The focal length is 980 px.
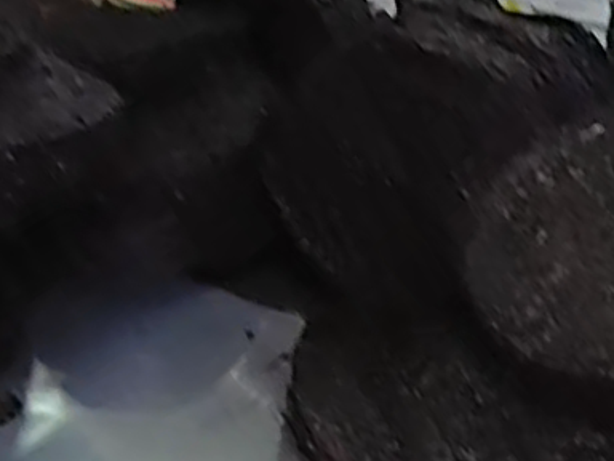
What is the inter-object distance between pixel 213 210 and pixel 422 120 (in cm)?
17.2

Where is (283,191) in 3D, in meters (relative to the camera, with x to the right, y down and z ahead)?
(-0.018, -0.031, 0.762)

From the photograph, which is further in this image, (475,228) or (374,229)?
(374,229)

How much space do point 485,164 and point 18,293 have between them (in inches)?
12.99

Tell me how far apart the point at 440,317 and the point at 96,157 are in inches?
9.58

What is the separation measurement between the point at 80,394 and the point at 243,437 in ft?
0.398

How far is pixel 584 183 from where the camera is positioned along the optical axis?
0.627 meters

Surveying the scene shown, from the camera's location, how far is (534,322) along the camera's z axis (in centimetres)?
59.0

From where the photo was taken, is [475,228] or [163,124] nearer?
[475,228]

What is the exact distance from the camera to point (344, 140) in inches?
29.19

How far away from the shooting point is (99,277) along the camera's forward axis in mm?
708

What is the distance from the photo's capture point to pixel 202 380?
28.46 inches

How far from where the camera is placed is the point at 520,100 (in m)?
0.678

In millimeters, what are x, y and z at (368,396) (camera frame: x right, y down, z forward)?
(41, 109, 650)

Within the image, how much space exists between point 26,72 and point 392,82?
0.272 meters

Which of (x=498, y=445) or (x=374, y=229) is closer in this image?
(x=498, y=445)

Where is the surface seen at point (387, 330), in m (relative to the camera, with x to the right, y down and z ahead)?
(0.054, 0.067, 0.662)

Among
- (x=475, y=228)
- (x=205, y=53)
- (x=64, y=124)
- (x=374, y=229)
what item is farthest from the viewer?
(x=205, y=53)

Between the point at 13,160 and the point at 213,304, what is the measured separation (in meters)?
0.292

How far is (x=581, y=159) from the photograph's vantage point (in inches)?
25.22

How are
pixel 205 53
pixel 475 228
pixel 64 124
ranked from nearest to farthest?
pixel 64 124
pixel 475 228
pixel 205 53

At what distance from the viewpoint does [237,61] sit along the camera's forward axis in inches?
33.27

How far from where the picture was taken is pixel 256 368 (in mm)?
742
